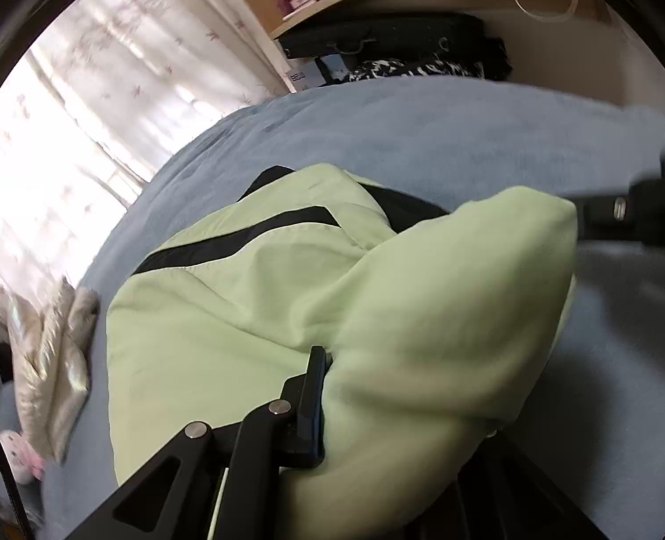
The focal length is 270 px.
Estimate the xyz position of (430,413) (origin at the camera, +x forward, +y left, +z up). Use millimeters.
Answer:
(56, -24, -34)

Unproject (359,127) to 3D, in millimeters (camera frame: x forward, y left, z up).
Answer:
(315, -34, 184)

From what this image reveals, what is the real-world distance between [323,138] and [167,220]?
0.35m

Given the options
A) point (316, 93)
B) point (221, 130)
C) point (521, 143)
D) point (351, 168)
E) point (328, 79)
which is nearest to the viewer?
point (521, 143)

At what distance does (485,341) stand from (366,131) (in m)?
0.30

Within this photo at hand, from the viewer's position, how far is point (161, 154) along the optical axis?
40.11 inches

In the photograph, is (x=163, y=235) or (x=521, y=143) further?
(x=163, y=235)

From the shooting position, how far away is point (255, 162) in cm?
40.6

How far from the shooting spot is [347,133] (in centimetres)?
31.8

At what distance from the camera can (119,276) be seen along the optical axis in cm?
44.8

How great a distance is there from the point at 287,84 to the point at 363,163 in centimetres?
120.3

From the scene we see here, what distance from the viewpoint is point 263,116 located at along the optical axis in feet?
2.00

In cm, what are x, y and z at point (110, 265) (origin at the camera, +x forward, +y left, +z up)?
(54.0, 58.2, 2.3)

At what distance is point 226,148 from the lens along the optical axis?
0.56m

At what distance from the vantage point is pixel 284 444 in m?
0.06

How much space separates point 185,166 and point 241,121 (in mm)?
216

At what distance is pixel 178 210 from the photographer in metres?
0.46

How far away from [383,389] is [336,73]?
1213 mm

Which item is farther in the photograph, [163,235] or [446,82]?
[163,235]

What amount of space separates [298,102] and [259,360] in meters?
0.62

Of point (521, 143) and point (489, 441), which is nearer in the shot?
point (489, 441)

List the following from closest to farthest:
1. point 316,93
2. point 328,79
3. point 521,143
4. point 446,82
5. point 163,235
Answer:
point 521,143, point 446,82, point 163,235, point 316,93, point 328,79

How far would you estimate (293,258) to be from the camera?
14.7 cm
